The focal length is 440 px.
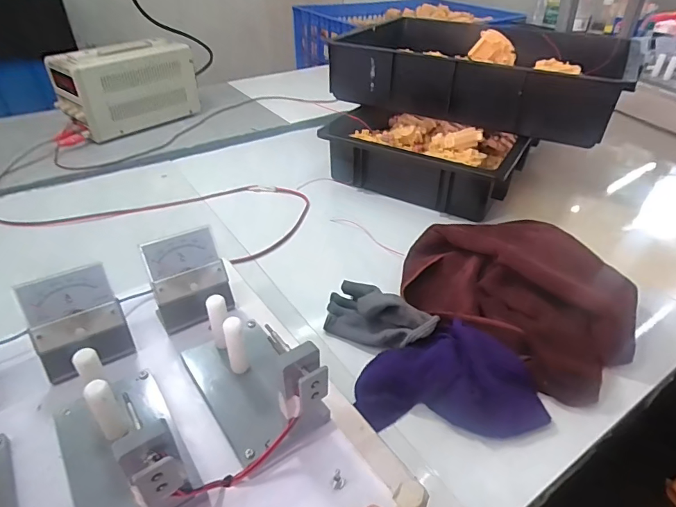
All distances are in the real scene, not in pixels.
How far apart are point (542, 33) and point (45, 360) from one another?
38.26 inches

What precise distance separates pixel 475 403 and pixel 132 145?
0.75 meters

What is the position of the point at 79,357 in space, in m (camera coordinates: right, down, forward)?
(-0.174, 0.070, 0.295)

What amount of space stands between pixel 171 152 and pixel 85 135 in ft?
0.53

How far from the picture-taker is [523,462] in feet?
1.23

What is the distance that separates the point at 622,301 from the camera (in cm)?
45.1

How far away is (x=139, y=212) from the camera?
64.4 cm

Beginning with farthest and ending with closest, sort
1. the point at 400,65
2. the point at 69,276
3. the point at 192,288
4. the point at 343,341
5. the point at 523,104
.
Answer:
the point at 400,65
the point at 523,104
the point at 343,341
the point at 192,288
the point at 69,276

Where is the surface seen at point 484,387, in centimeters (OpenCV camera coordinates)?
(13.4, 12.2, 39.9)

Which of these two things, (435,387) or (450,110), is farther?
(450,110)

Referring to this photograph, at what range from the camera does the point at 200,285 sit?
385 millimetres

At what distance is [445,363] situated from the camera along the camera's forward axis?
39.8cm

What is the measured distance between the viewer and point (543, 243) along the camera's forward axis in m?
0.54

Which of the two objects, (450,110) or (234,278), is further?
(450,110)

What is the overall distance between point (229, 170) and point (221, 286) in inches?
16.97

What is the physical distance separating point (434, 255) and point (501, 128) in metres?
0.26

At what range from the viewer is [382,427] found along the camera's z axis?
15.62 inches

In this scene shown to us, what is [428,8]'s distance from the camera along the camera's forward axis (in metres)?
1.95

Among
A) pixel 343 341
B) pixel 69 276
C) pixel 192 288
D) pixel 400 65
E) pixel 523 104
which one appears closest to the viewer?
pixel 69 276

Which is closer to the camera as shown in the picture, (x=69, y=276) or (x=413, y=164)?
(x=69, y=276)

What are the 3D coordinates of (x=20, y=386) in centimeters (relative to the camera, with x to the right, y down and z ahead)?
(-24.9, 10.4, 34.4)

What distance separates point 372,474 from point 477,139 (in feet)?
1.91

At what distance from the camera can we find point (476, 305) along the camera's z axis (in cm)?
48.9
